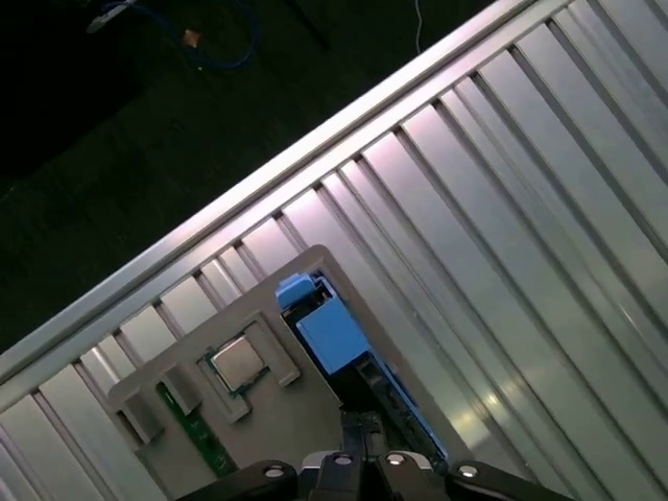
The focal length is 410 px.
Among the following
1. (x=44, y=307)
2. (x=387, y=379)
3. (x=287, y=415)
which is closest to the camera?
(x=387, y=379)

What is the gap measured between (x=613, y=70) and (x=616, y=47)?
20mm

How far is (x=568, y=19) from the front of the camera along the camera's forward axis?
13.37 inches

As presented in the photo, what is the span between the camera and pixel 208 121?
1162 mm

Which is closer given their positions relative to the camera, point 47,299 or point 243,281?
point 243,281

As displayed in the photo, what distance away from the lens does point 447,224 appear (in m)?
0.333

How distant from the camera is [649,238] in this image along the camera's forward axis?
33.5 cm

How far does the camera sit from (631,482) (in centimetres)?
32.7

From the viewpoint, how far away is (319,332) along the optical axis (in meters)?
0.170

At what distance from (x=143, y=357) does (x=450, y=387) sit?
24.4 cm

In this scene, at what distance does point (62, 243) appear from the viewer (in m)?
1.138

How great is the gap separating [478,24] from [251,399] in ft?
1.159

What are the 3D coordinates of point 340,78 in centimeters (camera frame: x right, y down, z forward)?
(1.9, -50.5, 117.9)

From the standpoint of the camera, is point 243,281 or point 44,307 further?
point 44,307

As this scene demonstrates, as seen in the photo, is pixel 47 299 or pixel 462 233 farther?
pixel 47 299

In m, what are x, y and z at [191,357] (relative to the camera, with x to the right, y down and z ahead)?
(-0.109, 0.078, 0.314)

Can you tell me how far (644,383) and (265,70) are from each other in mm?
1145

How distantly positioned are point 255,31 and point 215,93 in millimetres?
214

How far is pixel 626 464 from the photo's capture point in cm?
32.8

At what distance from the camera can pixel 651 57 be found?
33.8cm

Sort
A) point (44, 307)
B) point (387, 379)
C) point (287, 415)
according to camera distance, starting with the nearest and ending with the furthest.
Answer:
point (387, 379)
point (287, 415)
point (44, 307)

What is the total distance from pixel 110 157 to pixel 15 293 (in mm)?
463

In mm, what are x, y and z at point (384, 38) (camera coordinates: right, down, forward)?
(147, -631, 1192)
